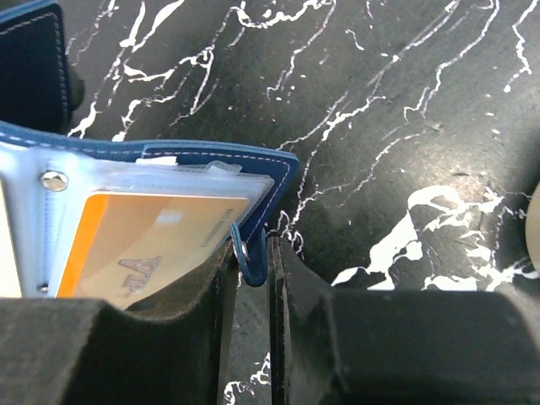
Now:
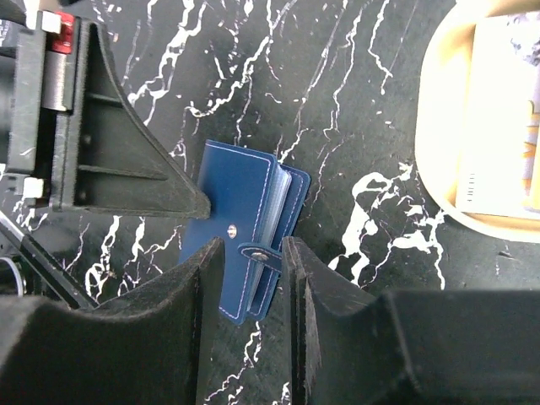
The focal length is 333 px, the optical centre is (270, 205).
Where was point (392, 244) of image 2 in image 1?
[432, 281]
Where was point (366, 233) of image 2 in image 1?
[405, 255]
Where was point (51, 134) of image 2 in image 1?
out of view
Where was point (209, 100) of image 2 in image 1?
[268, 10]
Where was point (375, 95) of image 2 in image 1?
[494, 89]
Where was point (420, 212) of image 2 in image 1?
[486, 257]
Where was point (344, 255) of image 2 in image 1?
[365, 269]
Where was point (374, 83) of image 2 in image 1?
[500, 74]
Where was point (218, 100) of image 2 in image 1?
[279, 14]
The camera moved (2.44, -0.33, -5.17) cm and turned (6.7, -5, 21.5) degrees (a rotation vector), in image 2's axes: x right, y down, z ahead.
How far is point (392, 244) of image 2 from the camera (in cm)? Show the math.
Same point in image 1: (432, 281)
Lens distortion: small
Corrected for the turn = (432, 281) rotated by (-6.7, 5, -21.5) degrees = (499, 251)
Disparity in x = 499 − 392 = 107 px
Pixels from centre = 499 − 270 = 229 px
Depth = (focal length × move right − pixels from centre × move ahead) ÷ disparity = (333 × 2.44 − 229 × (-5.17)) ÷ 107 = (812.52 − (-1183.93)) ÷ 107 = 1996.45 ÷ 107 = 18.7 cm
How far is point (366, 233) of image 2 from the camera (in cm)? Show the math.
Same point in image 1: (405, 255)
Lens distortion: small
Corrected for the turn = (405, 255) rotated by (-6.7, 5, -21.5) degrees = (459, 235)
Disparity in x = 459 − 366 = 93 px
Pixels from centre = 459 − 270 = 189 px
Depth = (focal length × move right − pixels from centre × move ahead) ÷ disparity = (333 × 2.44 − 189 × (-5.17)) ÷ 93 = (812.52 − (-977.13)) ÷ 93 = 1789.65 ÷ 93 = 19.2 cm
